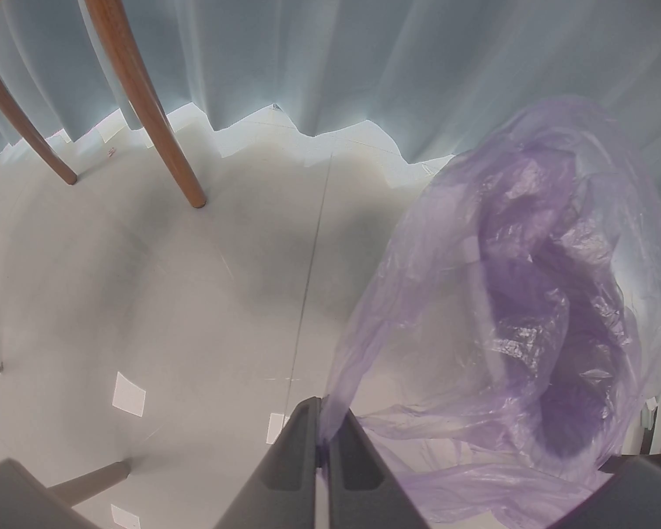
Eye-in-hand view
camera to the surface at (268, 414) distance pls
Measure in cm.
24.4 centimetres.
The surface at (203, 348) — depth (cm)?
25.6 centimetres.
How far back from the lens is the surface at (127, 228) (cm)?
28.6 centimetres.
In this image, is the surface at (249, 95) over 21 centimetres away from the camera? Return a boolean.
True
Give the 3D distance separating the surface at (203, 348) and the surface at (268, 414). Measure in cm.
12.0 centimetres.
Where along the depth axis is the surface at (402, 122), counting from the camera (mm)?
370 millimetres.
